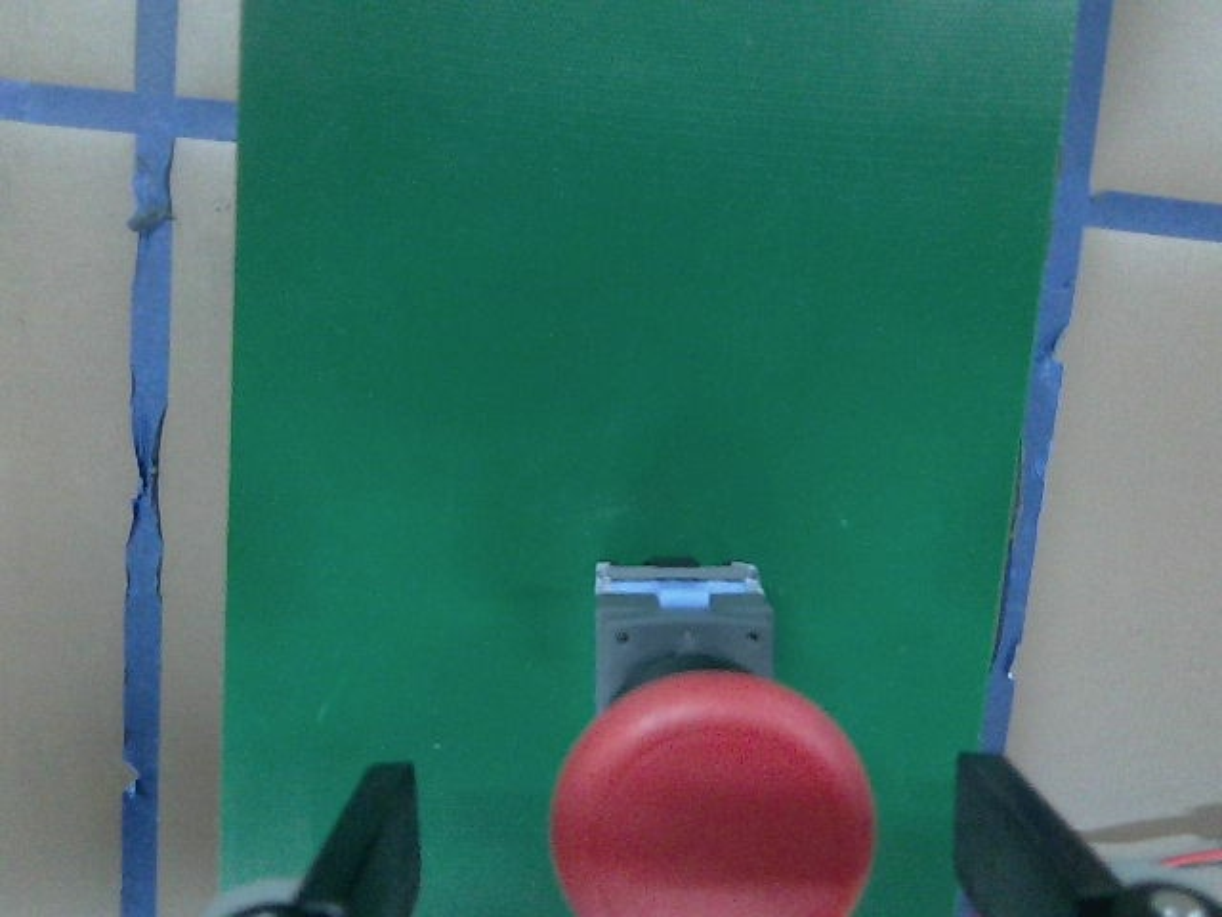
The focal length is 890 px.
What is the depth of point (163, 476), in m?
0.237
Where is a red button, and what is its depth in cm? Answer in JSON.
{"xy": [715, 793], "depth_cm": 12.8}
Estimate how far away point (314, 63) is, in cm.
15.6
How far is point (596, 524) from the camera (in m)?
0.173
